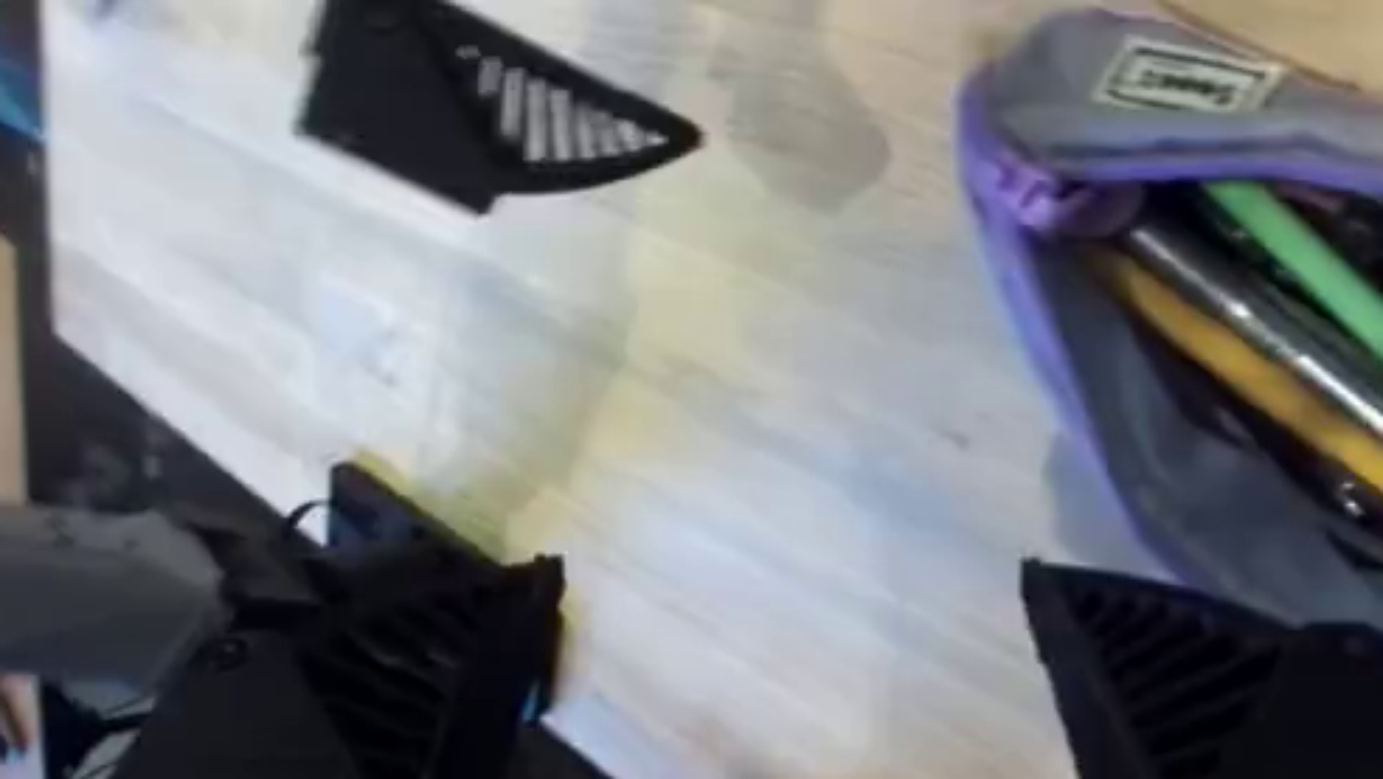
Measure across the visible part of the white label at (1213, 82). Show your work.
Actual span ~ 3.9 cm
Opposite edges: (1110, 68), (1271, 91)
Span in pixels = sqrt((1271 - 1110)**2 + (91 - 68)**2) = 163 px
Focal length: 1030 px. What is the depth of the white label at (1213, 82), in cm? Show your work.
Distance from the camera = focal length * actual span / span in pixels = 1030 * 3.9 / 163 = 24.6 cm
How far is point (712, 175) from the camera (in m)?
0.412
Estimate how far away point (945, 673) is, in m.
0.387
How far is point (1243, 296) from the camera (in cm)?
25.6
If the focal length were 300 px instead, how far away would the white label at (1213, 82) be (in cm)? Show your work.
Distance from the camera = focal length * actual span / span in pixels = 300 * 3.9 / 163 = 7.2 cm
